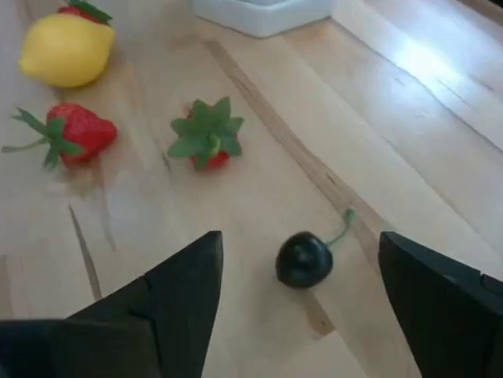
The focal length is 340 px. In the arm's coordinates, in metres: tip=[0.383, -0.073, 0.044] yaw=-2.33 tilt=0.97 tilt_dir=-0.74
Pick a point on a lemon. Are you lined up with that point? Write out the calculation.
Lemon: pixel (66, 48)
Spot straight below the gripper: (305, 300)
Error right in the image ~ -0.143 m
Error up in the image ~ 0.144 m
Image right, in the arm's axes = (cos(yaw), sin(yaw)) = (cos(-2.33), sin(-2.33)) = (-0.688, -0.725)
Image up, in the arm's axes = (-sin(yaw), cos(yaw)) = (0.725, -0.688)
Move = error right * image right + error up * image up = -0.143 * (-0.688, -0.725) + 0.144 * (0.725, -0.688) = (0.203, 0.005) m
New position = tip + move = (0.383, -0.073) + (0.203, 0.005) = (0.586, -0.068) m
Length of the move = sqrt(0.203**2 + 0.005**2) = 0.203 m
Lined up (within 0.02 m)? 0.203 >= 0.02, so no
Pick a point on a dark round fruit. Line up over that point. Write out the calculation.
Dark round fruit: pixel (304, 261)
Spot straight below the gripper: (305, 300)
Error right in the image ~ 0.000 m
Error up in the image ~ 0.011 m
Image right, in the arm's axes = (cos(yaw), sin(yaw)) = (cos(-2.33), sin(-2.33)) = (-0.688, -0.725)
Image up, in the arm's axes = (-sin(yaw), cos(yaw)) = (0.725, -0.688)
Move = error right * image right + error up * image up = 0.000 * (-0.688, -0.725) + 0.011 * (0.725, -0.688) = (0.008, -0.008) m
New position = tip + move = (0.383, -0.073) + (0.008, -0.008) = (0.391, -0.081) m
Length of the move = sqrt(0.008**2 + (-0.008)**2) = 0.011 m
Lined up before moving (within 0.02 m)? 0.011 < 0.02, so yes
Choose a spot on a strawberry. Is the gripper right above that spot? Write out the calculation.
Strawberry: pixel (78, 134)
Spot straight below the gripper: (305, 300)
Error right in the image ~ -0.119 m
Error up in the image ~ 0.080 m
Image right, in the arm's axes = (cos(yaw), sin(yaw)) = (cos(-2.33), sin(-2.33)) = (-0.688, -0.725)
Image up, in the arm's axes = (-sin(yaw), cos(yaw)) = (0.725, -0.688)
Move = error right * image right + error up * image up = -0.119 * (-0.688, -0.725) + 0.080 * (0.725, -0.688) = (0.140, 0.031) m
New position = tip + move = (0.383, -0.073) + (0.140, 0.031) = (0.523, -0.042) m
Length of the move = sqrt(0.140**2 + 0.031**2) = 0.143 m
Lined up (within 0.02 m)? 0.143 >= 0.02, so no
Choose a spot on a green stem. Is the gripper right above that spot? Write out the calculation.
Green stem: pixel (350, 213)
Spot straight below the gripper: (305, 300)
Error right in the image ~ 0.026 m
Error up in the image ~ 0.045 m
Image right, in the arm's axes = (cos(yaw), sin(yaw)) = (cos(-2.33), sin(-2.33)) = (-0.688, -0.725)
Image up, in the arm's axes = (-sin(yaw), cos(yaw)) = (0.725, -0.688)
Move = error right * image right + error up * image up = 0.026 * (-0.688, -0.725) + 0.045 * (0.725, -0.688) = (0.015, -0.050) m
New position = tip + move = (0.383, -0.073) + (0.015, -0.050) = (0.398, -0.123) m
Length of the move = sqrt(0.015**2 + (-0.050)**2) = 0.052 m
Lined up (within 0.02 m)? 0.052 >= 0.02, so no
